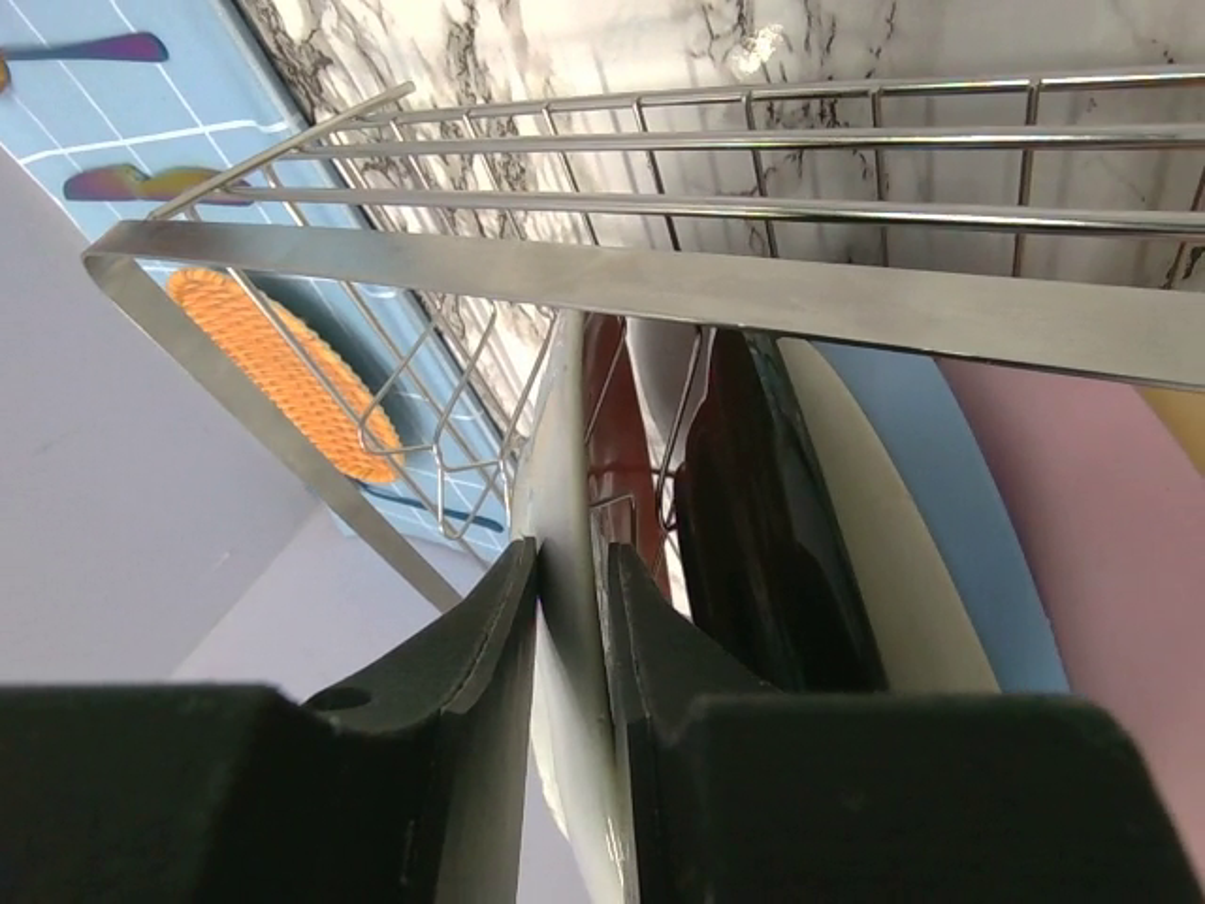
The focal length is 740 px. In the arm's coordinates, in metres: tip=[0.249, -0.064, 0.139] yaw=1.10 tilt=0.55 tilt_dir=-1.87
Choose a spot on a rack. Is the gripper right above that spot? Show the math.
Rack: at (725, 168)
Going straight down, the gripper lands at: (815, 211)
Error right in the picture: about -0.029 m
Error up in the picture: about 0.004 m
Picture right, in the arm's axes = (cos(yaw), sin(yaw)) = (cos(1.10), sin(1.10)) = (0.454, 0.891)
Picture up, in the arm's axes = (-sin(yaw), cos(yaw)) = (-0.891, 0.454)
Move = error right * picture right + error up * picture up = -0.029 * (0.454, 0.891) + 0.004 * (-0.891, 0.454) = (-0.017, -0.024) m
Goal = tip + move = (0.249, -0.064) + (-0.017, -0.024) = (0.232, -0.088) m
Length of the move = sqrt((-0.017)^2 + (-0.024)^2) = 0.029 m
Lined up (within 0.02 m)? 0.029 >= 0.02, so no
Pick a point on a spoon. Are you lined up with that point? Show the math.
Spoon: at (127, 48)
Going straight down, the gripper lands at: (815, 211)
Error right in the picture: about -0.308 m
Error up in the picture: about -0.023 m, after correcting for the viewing angle (in raw pixels, the point is above the landing spot)
Picture right, in the arm's axes = (cos(yaw), sin(yaw)) = (cos(1.10), sin(1.10)) = (0.454, 0.891)
Picture up, in the arm's axes = (-sin(yaw), cos(yaw)) = (-0.891, 0.454)
Move = error right * picture right + error up * picture up = -0.308 * (0.454, 0.891) + (-0.023) * (-0.891, 0.454) = (-0.119, -0.285) m
Goal = tip + move = (0.249, -0.064) + (-0.119, -0.285) = (0.130, -0.349) m
Length of the move = sqrt((-0.119)^2 + (-0.285)^2) = 0.309 m
Lined up (within 0.02 m)? 0.309 >= 0.02, so no
